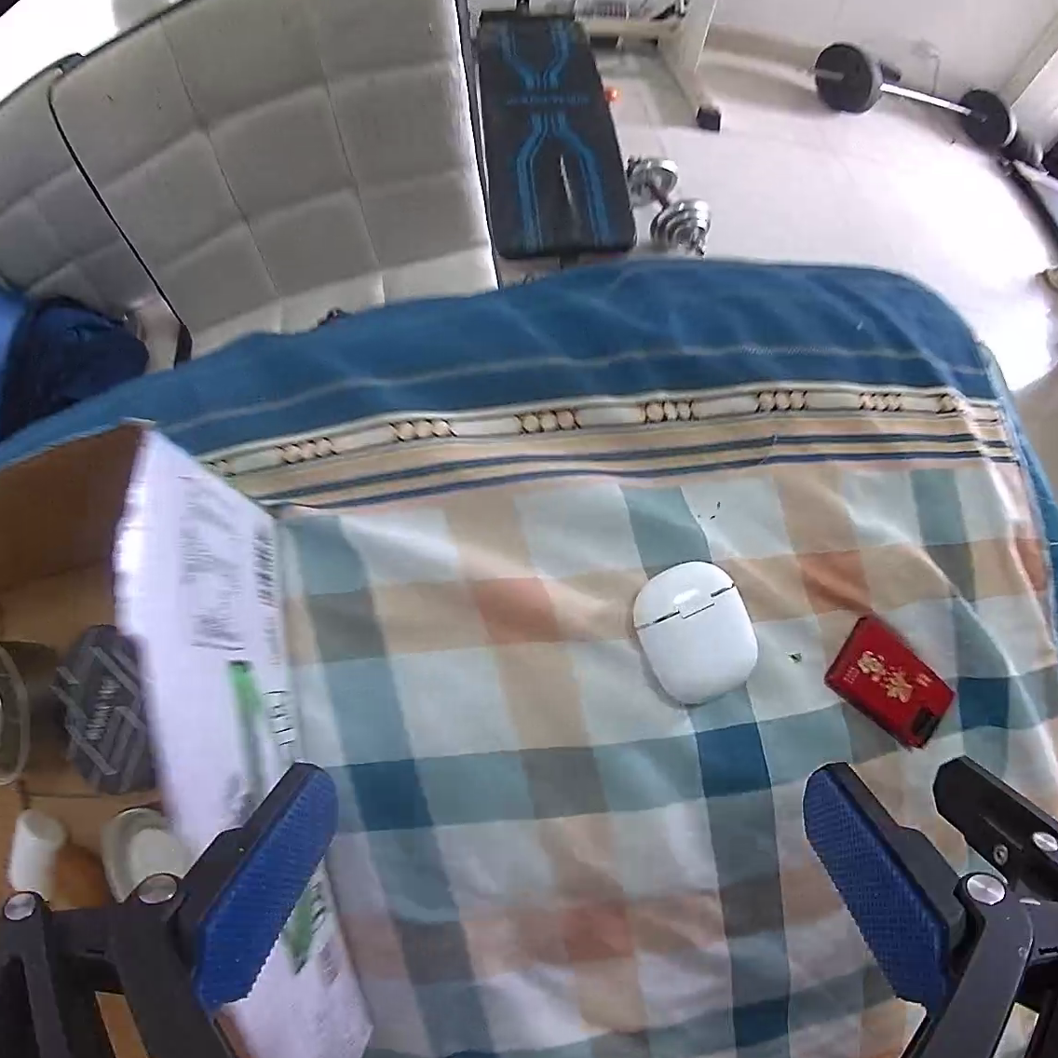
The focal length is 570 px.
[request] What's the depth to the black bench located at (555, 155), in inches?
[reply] It's roughly 36.9 in from the lens.
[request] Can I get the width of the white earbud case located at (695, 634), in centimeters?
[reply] Close to 4.6 cm.
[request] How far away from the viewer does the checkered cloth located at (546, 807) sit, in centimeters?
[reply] Depth: 22.5 cm.
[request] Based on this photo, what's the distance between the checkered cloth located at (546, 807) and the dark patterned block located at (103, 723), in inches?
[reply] ~7.7 in
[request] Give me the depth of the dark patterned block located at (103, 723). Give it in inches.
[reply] About 7.1 in.
